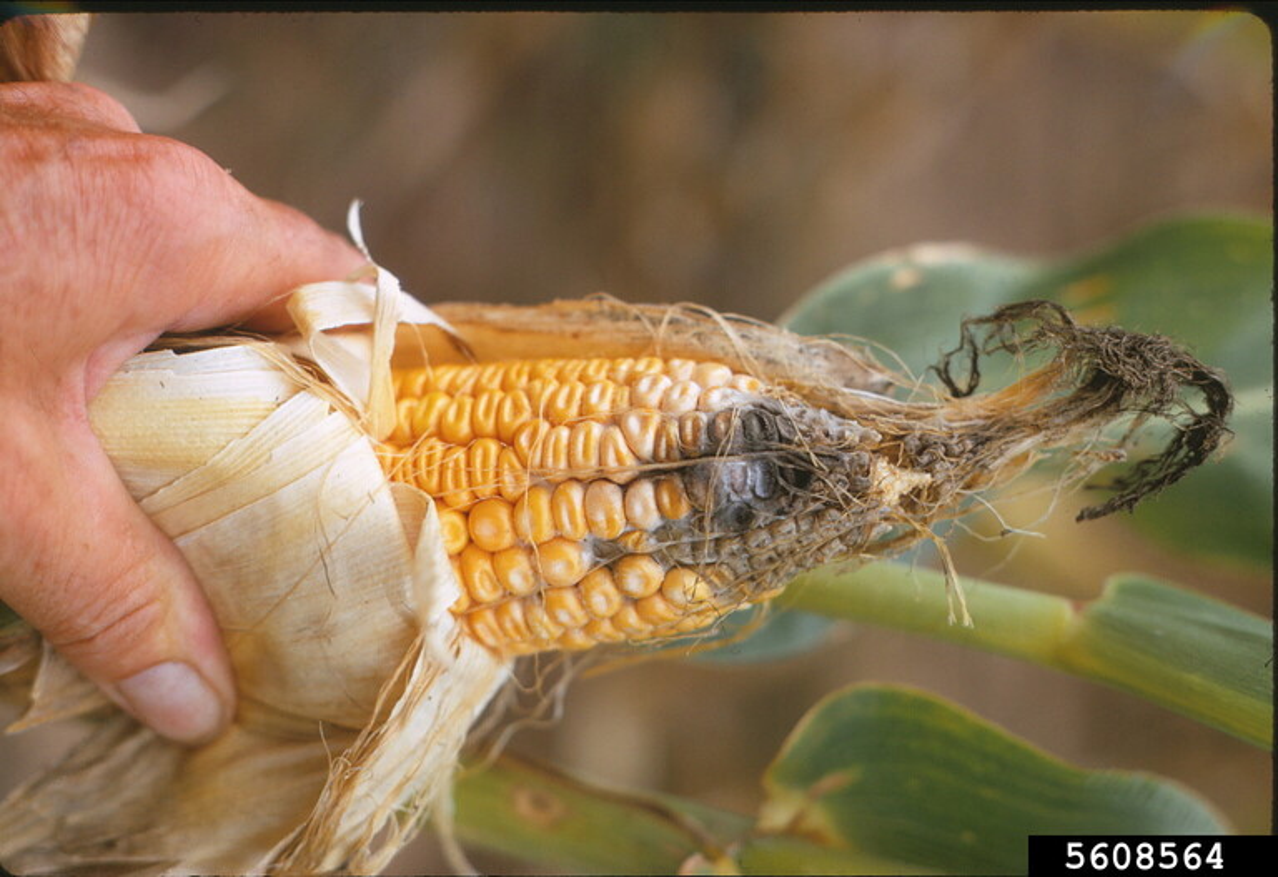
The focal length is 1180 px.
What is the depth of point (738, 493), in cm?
18.3
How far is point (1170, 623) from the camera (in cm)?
23.5
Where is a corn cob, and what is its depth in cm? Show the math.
Pixel: (686, 486)
Edges: (400, 480), (1205, 380)
Size in the image = √((1205 - 400)² + (480 - 380)²) = 811 px
Actual size ≈ 13.0 cm
Depth = focal length × actual size / size in the image = 1180 × 13.0 / 811 = 18.9 cm
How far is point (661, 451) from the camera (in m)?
0.184
